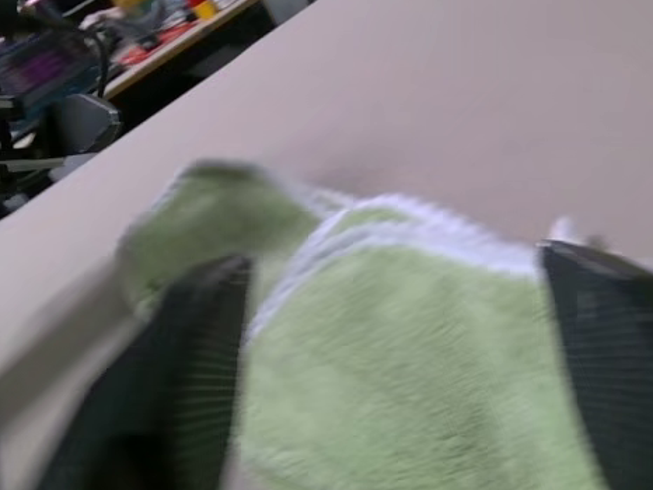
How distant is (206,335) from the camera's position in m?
0.077

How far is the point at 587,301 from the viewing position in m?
0.083

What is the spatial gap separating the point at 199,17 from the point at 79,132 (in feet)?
3.779

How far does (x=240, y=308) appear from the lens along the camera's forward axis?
9.7 cm

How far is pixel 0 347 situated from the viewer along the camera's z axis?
38.0cm

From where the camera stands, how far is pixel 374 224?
23.9 centimetres

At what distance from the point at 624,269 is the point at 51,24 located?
0.328m

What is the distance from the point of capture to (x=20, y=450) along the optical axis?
0.286m

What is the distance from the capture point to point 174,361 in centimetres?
6.9

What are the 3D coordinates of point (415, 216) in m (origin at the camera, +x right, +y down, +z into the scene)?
(0.039, -0.013, 0.241)

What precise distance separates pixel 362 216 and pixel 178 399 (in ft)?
0.631

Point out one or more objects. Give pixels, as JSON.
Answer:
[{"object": "cluttered desk", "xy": [173, 16]}]

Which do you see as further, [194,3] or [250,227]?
[194,3]

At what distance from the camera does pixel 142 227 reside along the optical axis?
1.094 ft

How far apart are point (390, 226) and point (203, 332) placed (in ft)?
0.550

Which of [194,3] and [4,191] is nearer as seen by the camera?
[4,191]

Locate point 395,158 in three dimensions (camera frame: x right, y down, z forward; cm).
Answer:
(4.1, -5.1, 32.6)
